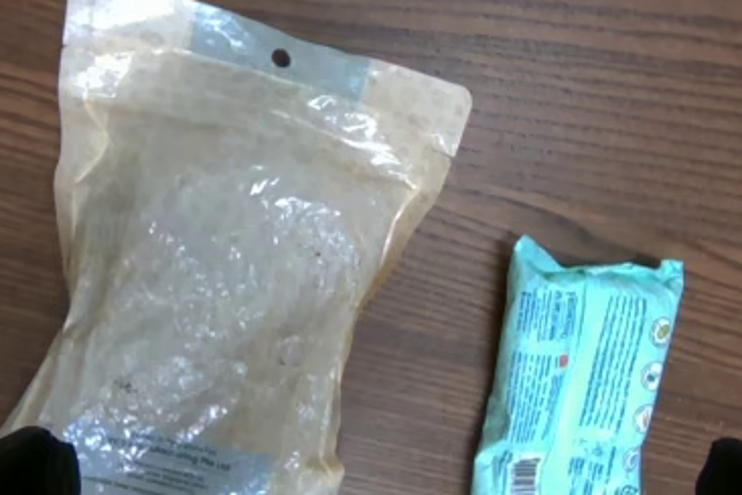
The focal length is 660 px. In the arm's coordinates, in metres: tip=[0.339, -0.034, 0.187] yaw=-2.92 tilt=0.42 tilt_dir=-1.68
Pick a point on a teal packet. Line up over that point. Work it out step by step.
Teal packet: at (590, 313)
Going straight down, the gripper lands at: (316, 299)
Error right in the image ~ 0.115 m
Error up in the image ~ -0.008 m
Image right, in the arm's axes = (cos(yaw), sin(yaw)) = (cos(-2.92), sin(-2.92)) = (-0.976, -0.220)
Image up, in the arm's axes = (-sin(yaw), cos(yaw)) = (0.220, -0.976)
Move = error right * image right + error up * image up = 0.115 * (-0.976, -0.220) + (-0.008) * (0.220, -0.976) = (-0.114, -0.017) m
Target = tip + move = (0.339, -0.034) + (-0.114, -0.017) = (0.225, -0.051) m
Distance to move = sqrt((-0.114)**2 + (-0.017)**2) = 0.115 m
Lined up before moving (within 0.02 m)? 0.115 >= 0.02, so no
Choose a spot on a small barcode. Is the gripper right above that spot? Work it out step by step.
Small barcode: at (524, 489)
Going straight down, the gripper lands at: (316, 299)
Error right in the image ~ 0.092 m
Error up in the image ~ -0.088 m
Image right, in the arm's axes = (cos(yaw), sin(yaw)) = (cos(-2.92), sin(-2.92)) = (-0.976, -0.220)
Image up, in the arm's axes = (-sin(yaw), cos(yaw)) = (0.220, -0.976)
Move = error right * image right + error up * image up = 0.092 * (-0.976, -0.220) + (-0.088) * (0.220, -0.976) = (-0.109, 0.066) m
Target = tip + move = (0.339, -0.034) + (-0.109, 0.066) = (0.230, 0.032) m
Distance to move = sqrt((-0.109)**2 + 0.066**2) = 0.127 m
Lined up (within 0.02 m)? 0.127 >= 0.02, so no
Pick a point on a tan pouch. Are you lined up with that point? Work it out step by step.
Tan pouch: at (258, 145)
Going straight down, the gripper lands at: (316, 299)
Error right in the image ~ -0.023 m
Error up in the image ~ 0.058 m
Image right, in the arm's axes = (cos(yaw), sin(yaw)) = (cos(-2.92), sin(-2.92)) = (-0.976, -0.220)
Image up, in the arm's axes = (-sin(yaw), cos(yaw)) = (0.220, -0.976)
Move = error right * image right + error up * image up = -0.023 * (-0.976, -0.220) + 0.058 * (0.220, -0.976) = (0.035, -0.052) m
Target = tip + move = (0.339, -0.034) + (0.035, -0.052) = (0.374, -0.086) m
Distance to move = sqrt(0.035**2 + (-0.052)**2) = 0.063 m
Lined up (within 0.02 m)? 0.063 >= 0.02, so no
